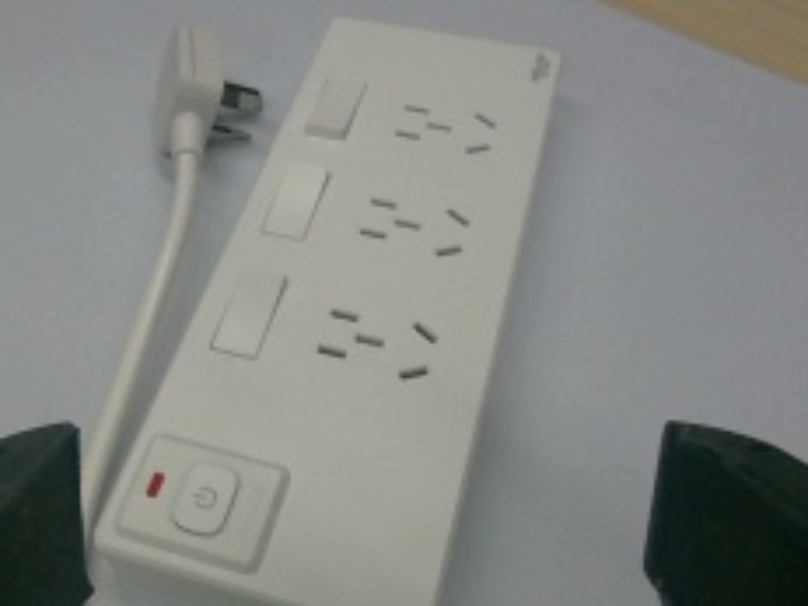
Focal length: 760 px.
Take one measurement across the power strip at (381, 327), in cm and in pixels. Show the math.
Physical size ≈ 8.2 cm
Edge pixels: (216, 276), (490, 362)
Apparent size = √((490 - 216)² + (362 - 276)²) = 287 px
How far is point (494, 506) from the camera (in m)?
0.213
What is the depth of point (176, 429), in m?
0.201
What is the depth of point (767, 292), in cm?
24.2
